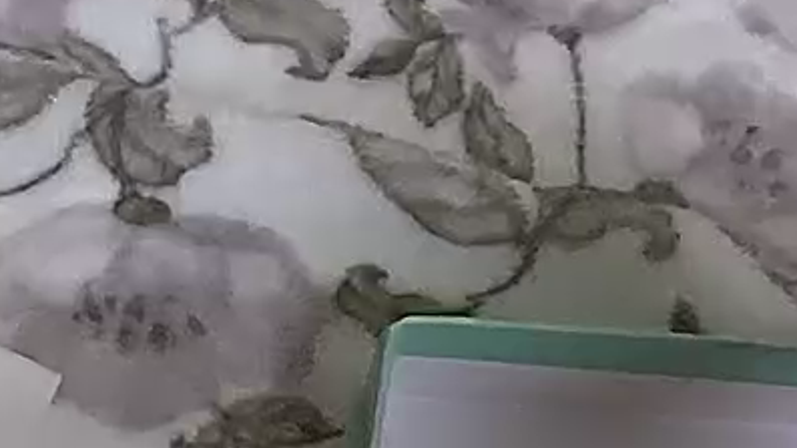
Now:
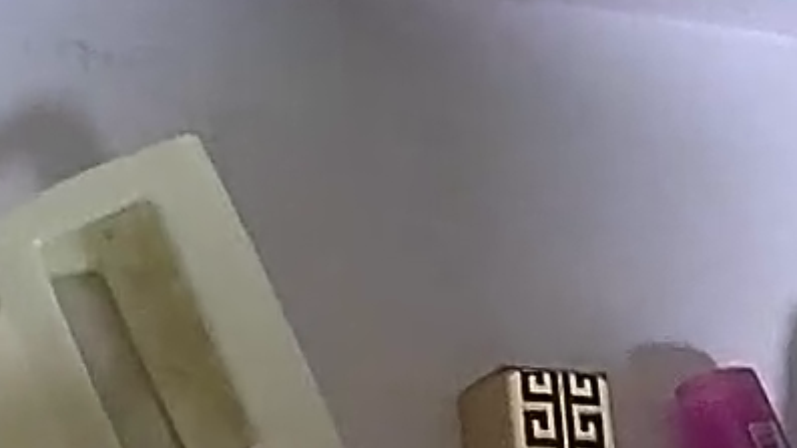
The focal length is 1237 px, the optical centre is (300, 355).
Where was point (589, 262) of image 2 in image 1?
out of view
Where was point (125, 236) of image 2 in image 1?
out of view
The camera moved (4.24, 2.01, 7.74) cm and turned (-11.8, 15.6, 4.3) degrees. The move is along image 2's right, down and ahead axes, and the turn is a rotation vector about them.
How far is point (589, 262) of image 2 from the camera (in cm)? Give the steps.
Match in image 1: out of view, so can't triangulate
Depth ~ 22.2 cm
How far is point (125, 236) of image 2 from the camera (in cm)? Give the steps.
Match in image 1: out of view, so can't triangulate
Depth ~ 16.3 cm
